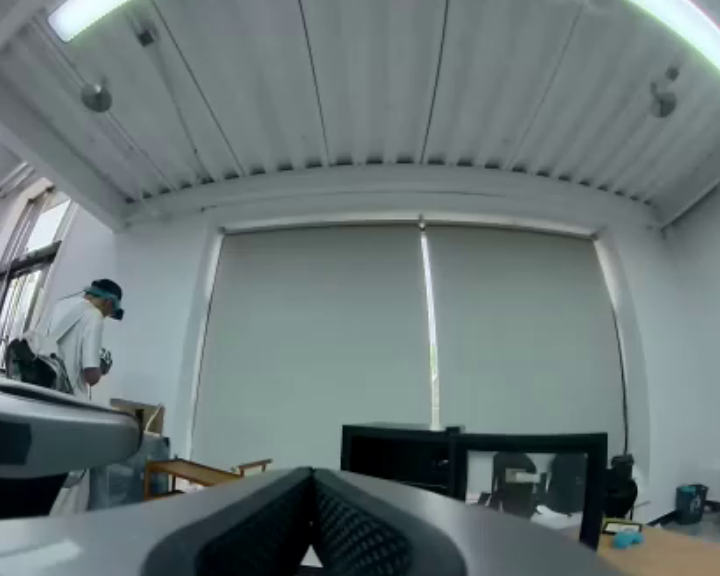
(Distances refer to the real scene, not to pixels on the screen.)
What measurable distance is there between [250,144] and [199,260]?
3.300 feet

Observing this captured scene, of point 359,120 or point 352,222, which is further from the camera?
point 352,222

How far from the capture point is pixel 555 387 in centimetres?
169.1

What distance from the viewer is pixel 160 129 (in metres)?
1.576

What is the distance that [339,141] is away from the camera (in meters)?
1.953

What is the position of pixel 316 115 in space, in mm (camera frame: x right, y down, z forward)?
(-255, -1212, 1736)

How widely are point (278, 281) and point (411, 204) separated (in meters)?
1.215

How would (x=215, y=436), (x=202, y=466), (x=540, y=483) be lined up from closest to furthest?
(x=540, y=483)
(x=202, y=466)
(x=215, y=436)

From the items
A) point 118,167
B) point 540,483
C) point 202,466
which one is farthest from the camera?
point 118,167

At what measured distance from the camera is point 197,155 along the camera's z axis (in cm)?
188.0

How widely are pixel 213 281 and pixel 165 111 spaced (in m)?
1.383

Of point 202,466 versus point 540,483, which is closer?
point 540,483

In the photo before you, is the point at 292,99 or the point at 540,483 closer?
the point at 540,483

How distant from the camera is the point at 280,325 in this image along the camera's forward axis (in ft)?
6.190

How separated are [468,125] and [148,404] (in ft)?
10.026

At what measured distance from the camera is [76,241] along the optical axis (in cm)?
216.5

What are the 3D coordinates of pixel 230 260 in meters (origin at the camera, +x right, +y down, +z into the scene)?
(-1.098, -0.267, 2.140)

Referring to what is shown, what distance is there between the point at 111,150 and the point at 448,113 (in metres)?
2.600

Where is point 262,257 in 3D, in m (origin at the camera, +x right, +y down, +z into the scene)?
(-0.802, -0.276, 2.139)

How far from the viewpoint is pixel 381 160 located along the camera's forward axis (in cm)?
213.1

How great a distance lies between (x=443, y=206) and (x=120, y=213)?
3.054m

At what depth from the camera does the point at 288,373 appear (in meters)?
1.740

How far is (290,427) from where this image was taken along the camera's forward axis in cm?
158.1
